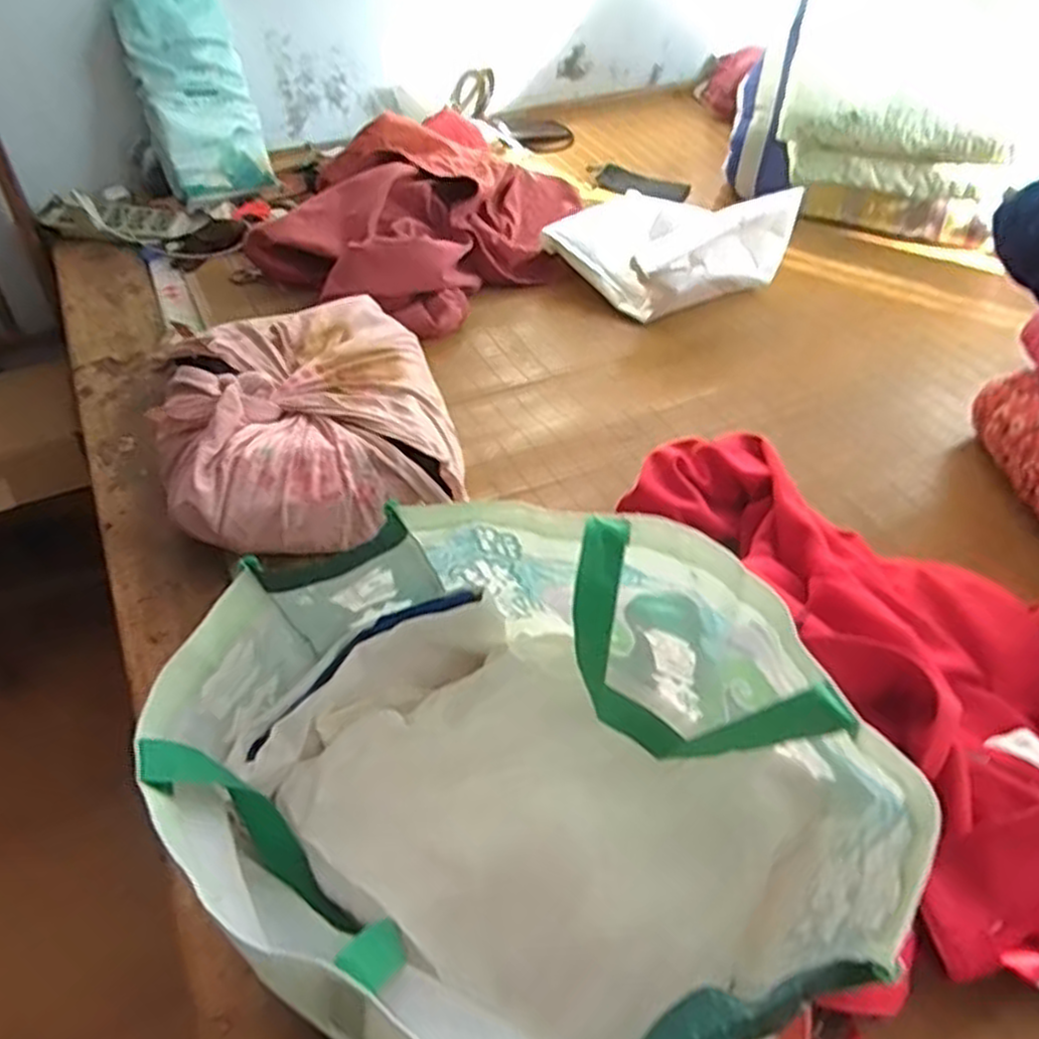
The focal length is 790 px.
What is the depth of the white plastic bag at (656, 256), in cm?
123.3
